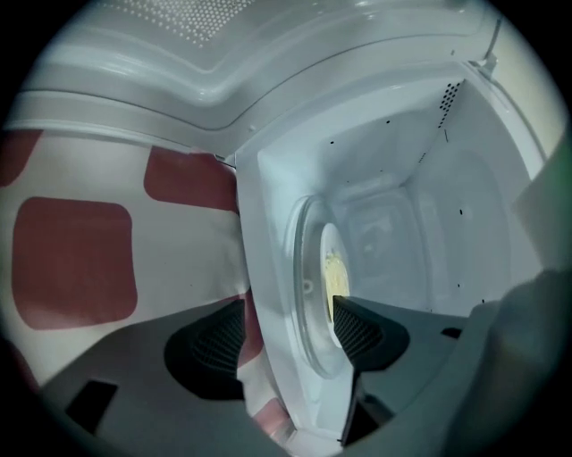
The point at (374, 118) is how far from the camera? (in m)
Answer: about 0.073 m
Distance of the point at (199, 158) from camera < 0.22 m? (yes/no)
Answer: yes
How far back from the lens is the point at (166, 236)? (in m)
Answer: about 0.073 m
Is the point at (243, 155) or the point at (307, 226) the nearer one?
Answer: the point at (243, 155)
What's the depth to the point at (180, 272)? (in m)
Answer: about 0.075 m
Estimate the true distance between the point at (328, 151) and the point at (374, 118). (in m)
Answer: about 0.062 m
how about the point at (328, 151), is it farther than 0.27 m from the camera
(yes/no)
Answer: no
